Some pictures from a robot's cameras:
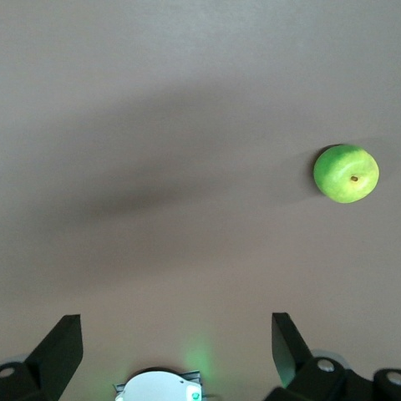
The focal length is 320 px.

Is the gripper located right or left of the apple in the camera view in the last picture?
Left.
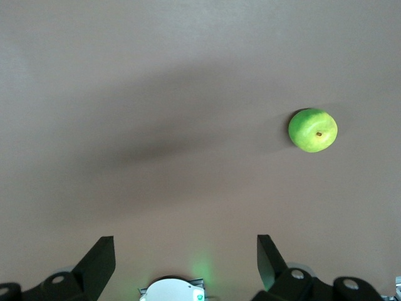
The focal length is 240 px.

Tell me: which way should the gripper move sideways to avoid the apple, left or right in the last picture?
Left.
